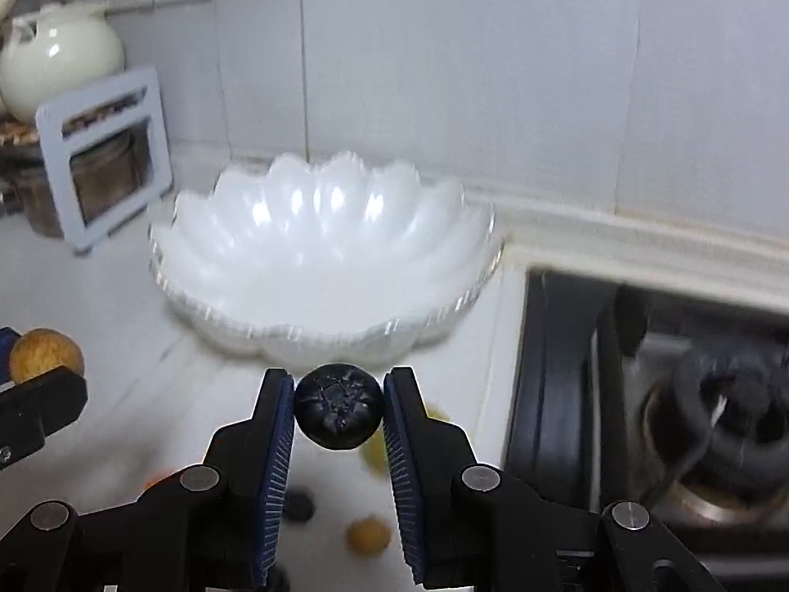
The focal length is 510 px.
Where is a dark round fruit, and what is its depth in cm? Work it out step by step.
Pixel: (337, 398)
Edge pixels: (338, 364), (338, 450)
Size in pixels = 450 − 364 = 86 px
Actual size ≈ 2.1 cm
Distance = focal length × actual size / size in pixels = 510 × 2.1 / 86 = 12.5 cm
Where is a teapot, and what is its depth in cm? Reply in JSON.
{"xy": [55, 51], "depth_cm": 44.6}
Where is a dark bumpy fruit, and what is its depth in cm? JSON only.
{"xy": [300, 509], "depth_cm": 24.7}
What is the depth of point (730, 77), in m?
0.35
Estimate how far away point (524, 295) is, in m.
0.42
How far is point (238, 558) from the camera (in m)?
0.06
